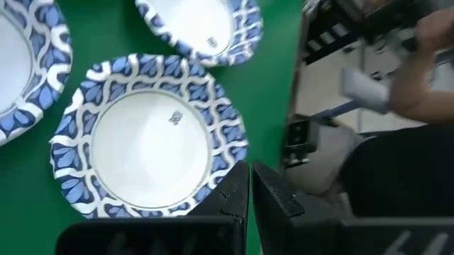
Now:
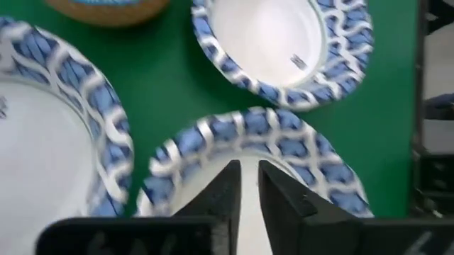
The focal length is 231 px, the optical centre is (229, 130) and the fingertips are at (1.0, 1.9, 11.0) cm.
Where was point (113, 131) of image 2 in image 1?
[58, 41]
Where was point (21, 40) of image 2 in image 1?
out of view
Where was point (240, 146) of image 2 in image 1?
[158, 84]
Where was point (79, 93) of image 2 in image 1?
[26, 8]
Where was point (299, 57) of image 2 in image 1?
[214, 39]
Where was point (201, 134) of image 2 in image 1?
[130, 61]
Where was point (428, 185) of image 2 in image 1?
[292, 141]
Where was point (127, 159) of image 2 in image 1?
[68, 63]
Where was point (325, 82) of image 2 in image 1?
[227, 55]
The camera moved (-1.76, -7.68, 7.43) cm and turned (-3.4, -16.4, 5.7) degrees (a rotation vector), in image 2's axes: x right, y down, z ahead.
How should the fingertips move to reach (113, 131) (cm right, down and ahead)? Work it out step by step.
Match in image 1: (58, 41)
Lens distortion: small
Corrected for the turn = (58, 41) rotated by (3.4, 16.4, -5.7) degrees = (135, 52)
Disparity in y = 52 − 131 = -79 px
Pixels from centre = 52 − 130 = -78 px
Depth = (focal length × move down − pixels from centre × move ahead) / disparity = (231 × (-7.68) − (-78) × 7.43) / (-79) = (-1774.08 − (-579.54)) / (-79) = -1194.54 / (-79) = 15.1 cm
Right of the camera = (x − centre x) × depth / focal length = (113 − 229) × 15.1 / 231 = -7.6 cm
Down from the camera = (y − centre y) × depth / focal length = (131 − 130) × 15.1 / 231 = 0.1 cm
Offset = (right, down, depth) − fingertips = (-7.6, 0.1, 15.1) − (1.0, 1.9, 11.0) = (-8.6, -1.8, 4.1) cm
Would the fingertips close on that exact spot? no
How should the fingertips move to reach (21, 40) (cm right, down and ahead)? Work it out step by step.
Match in image 1: out of view, so can't triangulate
Estimated depth ≈ 14.8 cm
Right of the camera ≈ -13.5 cm
Down from the camera ≈ -5.8 cm
Offset = (right, down, depth) − fingertips = (-13.5, -5.8, 14.8) − (1.0, 1.9, 11.0) = (-14.5, -7.7, 3.8) cm
Would the fingertips close on that exact spot? no
